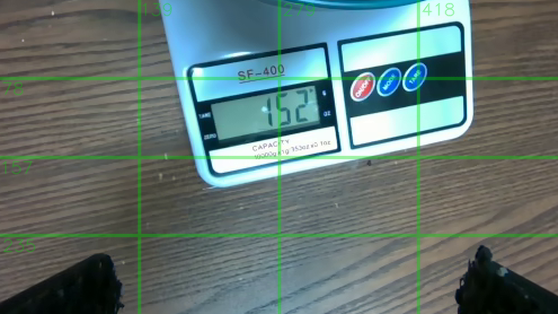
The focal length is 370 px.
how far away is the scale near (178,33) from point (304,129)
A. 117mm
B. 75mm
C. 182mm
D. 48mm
B
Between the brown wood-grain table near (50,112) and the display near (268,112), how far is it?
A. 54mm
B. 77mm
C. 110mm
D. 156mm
C
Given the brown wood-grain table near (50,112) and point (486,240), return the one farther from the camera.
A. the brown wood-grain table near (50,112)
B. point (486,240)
B
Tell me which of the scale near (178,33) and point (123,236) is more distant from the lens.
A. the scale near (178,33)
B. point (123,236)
B
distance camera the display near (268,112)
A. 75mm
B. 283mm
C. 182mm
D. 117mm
C
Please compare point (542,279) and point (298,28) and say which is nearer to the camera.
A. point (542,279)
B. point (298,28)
B
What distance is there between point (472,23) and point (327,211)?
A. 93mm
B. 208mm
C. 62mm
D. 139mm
D
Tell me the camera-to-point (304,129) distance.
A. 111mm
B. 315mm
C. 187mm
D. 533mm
C
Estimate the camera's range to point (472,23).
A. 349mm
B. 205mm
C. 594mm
B
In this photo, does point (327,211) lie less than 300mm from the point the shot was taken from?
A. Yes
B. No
A
